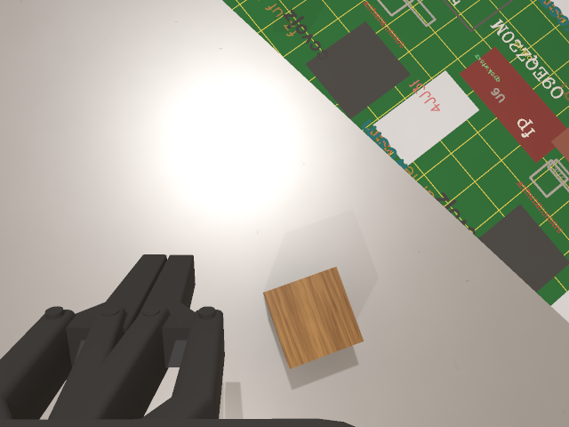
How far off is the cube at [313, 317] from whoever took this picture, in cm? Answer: 29.0 centimeters.
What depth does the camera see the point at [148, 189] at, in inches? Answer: 13.6 inches.
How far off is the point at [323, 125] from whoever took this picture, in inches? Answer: 14.2 inches.
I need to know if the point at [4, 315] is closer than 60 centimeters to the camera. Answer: Yes.
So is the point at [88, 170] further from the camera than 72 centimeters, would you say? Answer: No.
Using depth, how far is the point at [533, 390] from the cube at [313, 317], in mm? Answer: 176 millimeters.
